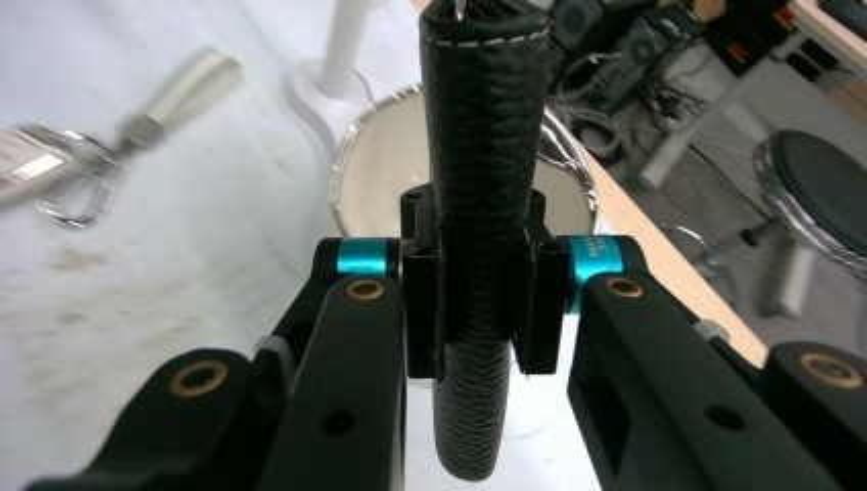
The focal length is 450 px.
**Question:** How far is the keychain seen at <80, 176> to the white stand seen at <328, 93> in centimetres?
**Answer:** 15.5 cm

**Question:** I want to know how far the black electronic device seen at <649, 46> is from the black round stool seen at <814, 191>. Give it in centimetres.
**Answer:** 82.3 cm

